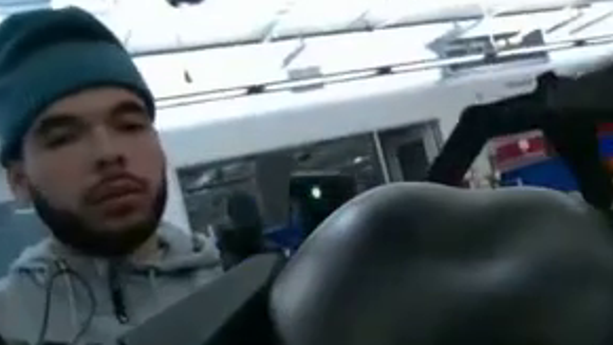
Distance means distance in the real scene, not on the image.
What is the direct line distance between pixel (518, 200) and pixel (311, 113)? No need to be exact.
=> My estimate is 493 cm.
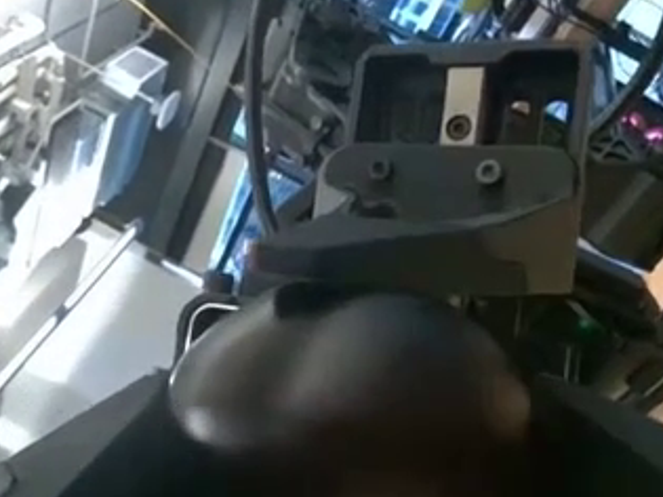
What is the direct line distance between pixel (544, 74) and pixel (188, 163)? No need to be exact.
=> My estimate is 479 cm.
